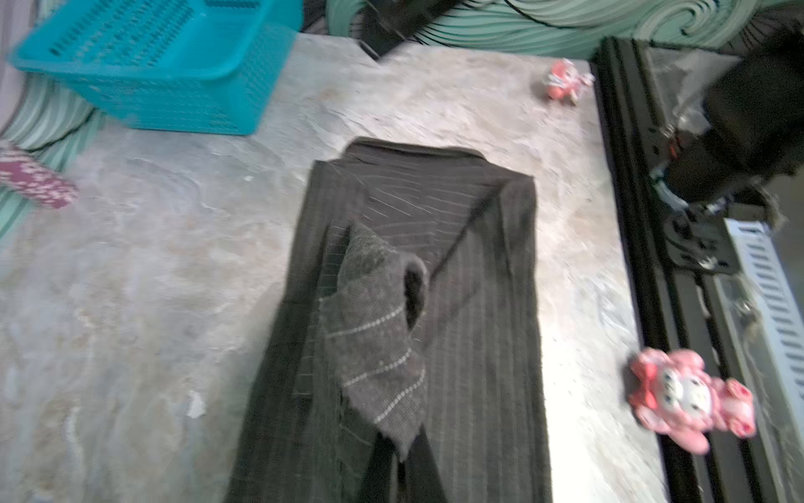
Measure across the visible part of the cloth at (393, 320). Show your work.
Real span: about 25.1 cm
Edges: (274, 321), (535, 320)
Apparent span = sqrt((535 - 274)^2 + (321 - 320)^2) = 261 px
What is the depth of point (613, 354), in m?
0.265
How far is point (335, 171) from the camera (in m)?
0.344
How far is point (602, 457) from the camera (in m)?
0.231
